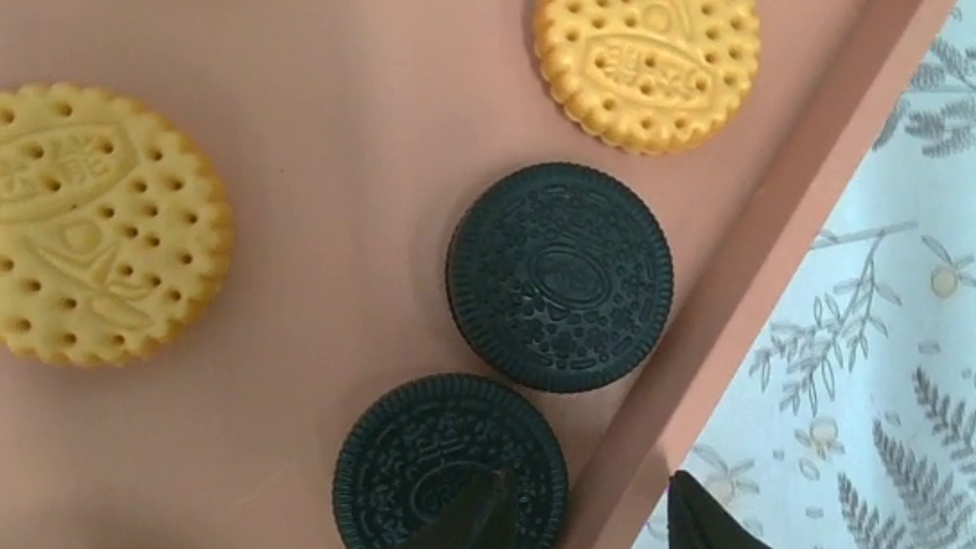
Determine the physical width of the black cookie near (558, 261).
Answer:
Side to side, the width of the black cookie near (558, 261) is about 43 millimetres.
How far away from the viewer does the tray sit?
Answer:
The z-distance from the camera to the tray is 145 millimetres.
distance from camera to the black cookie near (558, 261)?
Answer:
From where the picture was taken, the black cookie near (558, 261) is about 145 millimetres away.
